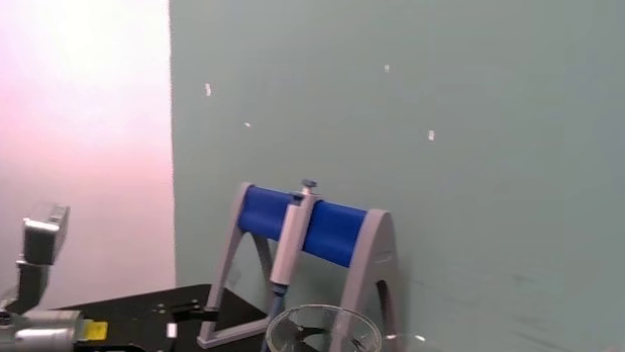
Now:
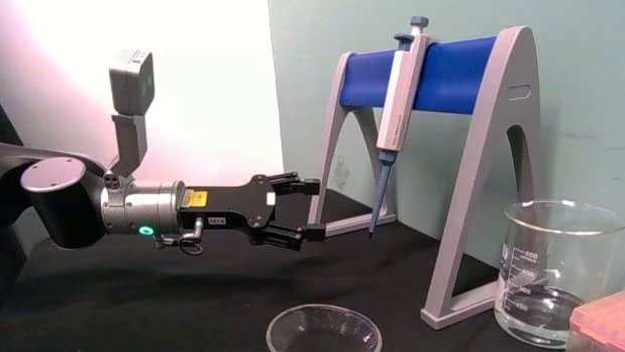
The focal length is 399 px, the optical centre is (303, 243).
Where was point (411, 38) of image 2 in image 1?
[302, 197]
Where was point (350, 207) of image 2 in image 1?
[244, 311]
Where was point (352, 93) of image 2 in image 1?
[250, 220]
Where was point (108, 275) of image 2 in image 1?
out of view
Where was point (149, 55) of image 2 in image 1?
[67, 209]
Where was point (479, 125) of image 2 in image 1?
[354, 278]
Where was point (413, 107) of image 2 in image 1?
[302, 249]
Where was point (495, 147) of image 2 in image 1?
[366, 297]
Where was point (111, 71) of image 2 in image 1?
[27, 227]
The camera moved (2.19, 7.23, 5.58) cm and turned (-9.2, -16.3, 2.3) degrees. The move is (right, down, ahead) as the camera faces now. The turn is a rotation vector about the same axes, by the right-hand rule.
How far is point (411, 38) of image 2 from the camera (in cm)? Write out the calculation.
In image 1: (302, 197)
Lens distortion: small
With the camera's turn undone = (302, 197) rotated by (9.2, 16.3, -2.3) degrees = (417, 124)
Parallax in y = 124 - 38 = 86 px
Pixels from centre = 124 - 243 = -119 px
Depth = (focal length · move down - pixels from centre · move ahead) / parallax = (399 · 7.23 - (-119) · 5.58) / 86 = (2884.77 - (-664.02)) / 86 = 3548.79 / 86 = 41.3 cm
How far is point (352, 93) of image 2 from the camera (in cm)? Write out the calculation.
In image 1: (250, 220)
Lens distortion: small
With the camera's turn undone = (250, 220) rotated by (9.2, 16.3, -2.3) degrees = (362, 154)
Parallax in y = 154 - 93 = 61 px
Pixels from centre = 154 - 243 = -89 px
Depth = (focal length · move down - pixels from centre · move ahead) / parallax = (399 · 7.23 - (-89) · 5.58) / 61 = (2884.77 - (-496.62)) / 61 = 3381.39 / 61 = 55.4 cm
